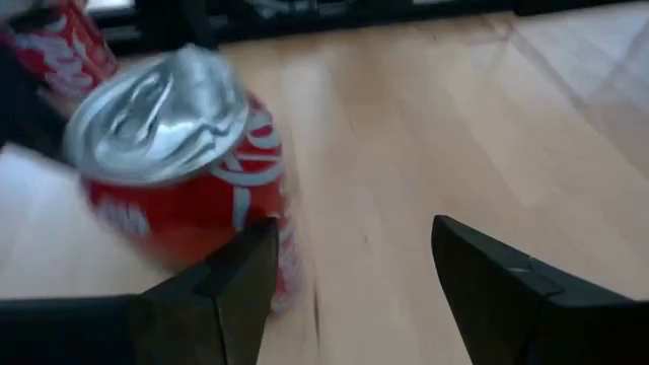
Prompt: If the end effector should aim straight at the can at (193,193), what in-plane move is needed?
1) right 5 cm, up 2 cm
2) left 5 cm, up 2 cm
Response: 2)

Prompt: i need the depth for the can at (193,193)
1) 1 cm
2) 2 cm
3) 5 cm
4) 9 cm
Response: 4)

